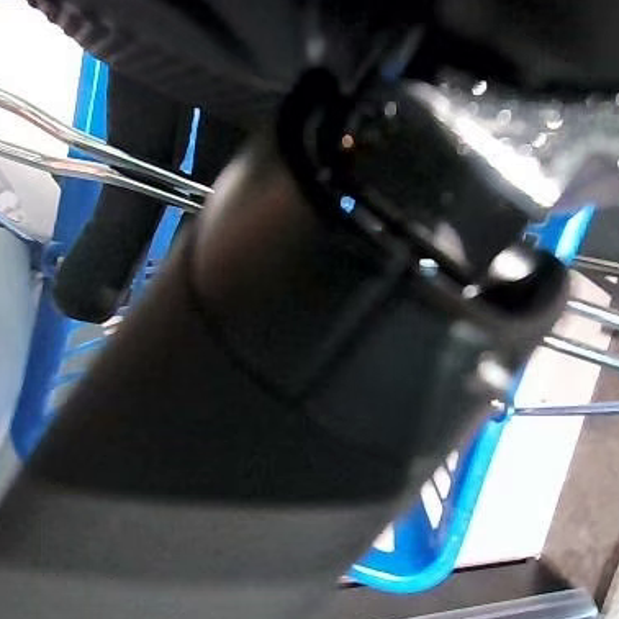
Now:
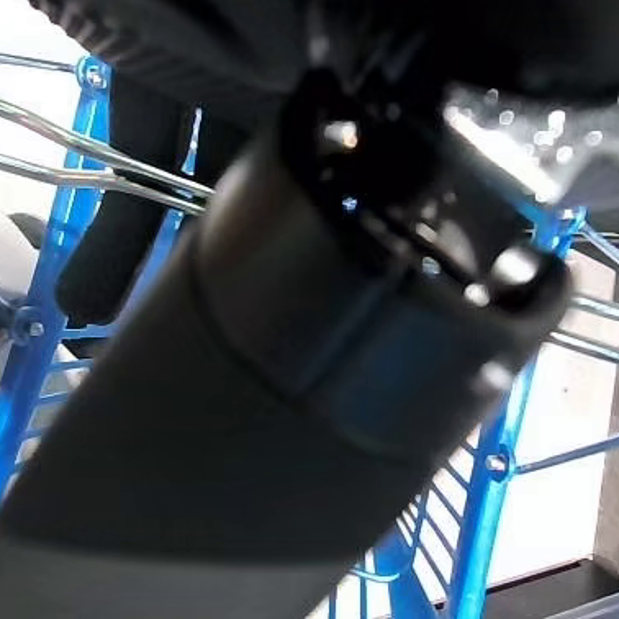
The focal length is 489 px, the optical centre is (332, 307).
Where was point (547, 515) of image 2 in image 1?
[506, 512]
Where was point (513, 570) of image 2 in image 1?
[468, 558]
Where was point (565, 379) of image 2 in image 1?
[545, 392]
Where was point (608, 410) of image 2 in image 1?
[580, 425]
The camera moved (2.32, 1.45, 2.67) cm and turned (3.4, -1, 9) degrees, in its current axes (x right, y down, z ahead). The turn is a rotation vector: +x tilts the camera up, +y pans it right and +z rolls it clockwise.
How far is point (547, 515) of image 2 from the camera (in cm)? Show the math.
In image 1: (506, 512)
Lens distortion: small
Without the rotation = (506, 512) rotated by (-3.4, 1, -9) degrees = (554, 517)
Shift in x = 554 - 547 = 7 px, too small to triangulate
Estimated depth ≈ 83.1 cm
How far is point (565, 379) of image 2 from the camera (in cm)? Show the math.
In image 1: (545, 392)
Lens distortion: small
Without the rotation = (545, 392) rotated by (-3.4, 1, -9) degrees = (571, 387)
Shift in y = 387 - 379 = 8 px, too small to triangulate
Estimated depth ≈ 79.7 cm
